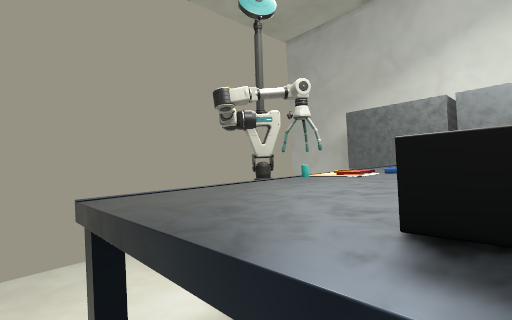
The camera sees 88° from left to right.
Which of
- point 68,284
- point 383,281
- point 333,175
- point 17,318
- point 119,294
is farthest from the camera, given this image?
point 68,284

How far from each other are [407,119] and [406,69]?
2.914 feet

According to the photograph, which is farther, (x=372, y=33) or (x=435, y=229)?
(x=372, y=33)

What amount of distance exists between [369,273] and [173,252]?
193 millimetres

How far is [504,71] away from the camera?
2.59 metres

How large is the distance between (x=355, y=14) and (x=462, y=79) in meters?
1.64

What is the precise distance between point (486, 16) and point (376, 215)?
354.3cm

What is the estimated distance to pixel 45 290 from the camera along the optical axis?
2.03 m

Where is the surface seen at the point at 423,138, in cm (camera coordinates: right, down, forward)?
(14.6, -1.9, 23.1)

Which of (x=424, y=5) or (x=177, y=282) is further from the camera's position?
(x=424, y=5)

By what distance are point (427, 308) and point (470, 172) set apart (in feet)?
0.45

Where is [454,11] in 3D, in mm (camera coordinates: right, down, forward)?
(2143, -1603, 2859)

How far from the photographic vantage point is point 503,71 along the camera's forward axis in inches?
102.12

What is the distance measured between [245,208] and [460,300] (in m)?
0.32

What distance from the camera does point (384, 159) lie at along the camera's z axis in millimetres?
2884

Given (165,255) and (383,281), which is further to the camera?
(165,255)

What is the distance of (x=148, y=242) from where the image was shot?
32.2 centimetres

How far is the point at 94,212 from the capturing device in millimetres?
509

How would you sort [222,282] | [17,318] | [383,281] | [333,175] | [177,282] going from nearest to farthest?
[383,281] < [222,282] < [177,282] < [333,175] < [17,318]

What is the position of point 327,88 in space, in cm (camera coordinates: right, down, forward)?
(107.7, -107.7, 398.8)

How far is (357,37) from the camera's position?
11.929 feet

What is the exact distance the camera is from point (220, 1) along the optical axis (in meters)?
3.35

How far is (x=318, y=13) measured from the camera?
3728mm
